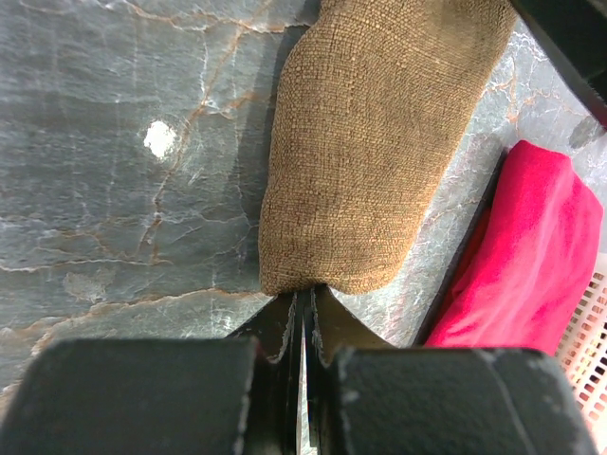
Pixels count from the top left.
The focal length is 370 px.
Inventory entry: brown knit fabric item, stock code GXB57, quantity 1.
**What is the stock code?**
The stock code is GXB57.

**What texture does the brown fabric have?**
A ribbed knit texture

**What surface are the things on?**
A dark grey, marble-like surface

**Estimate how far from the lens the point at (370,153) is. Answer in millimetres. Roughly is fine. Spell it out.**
one hundred thirteen millimetres

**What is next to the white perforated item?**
A bright pink-red cloth

